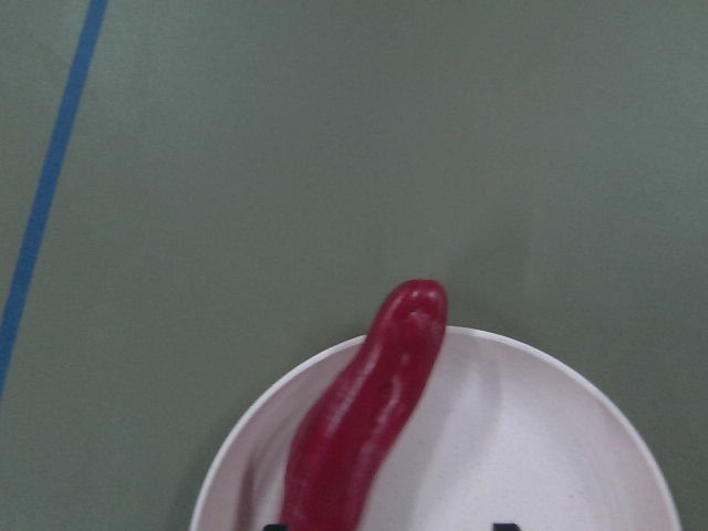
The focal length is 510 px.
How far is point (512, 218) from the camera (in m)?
0.241
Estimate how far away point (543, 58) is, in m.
0.249
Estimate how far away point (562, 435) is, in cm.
21.9
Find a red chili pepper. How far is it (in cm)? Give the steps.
Location: (345, 437)
Edges: (325, 391), (402, 428)
Apparent size = √((402 - 325)² + (428 - 391)²) = 85 px
Real size ≈ 3.3 cm
Depth = focal length · real size / apparent size = 510 · 3.3 / 85 = 19.8 cm
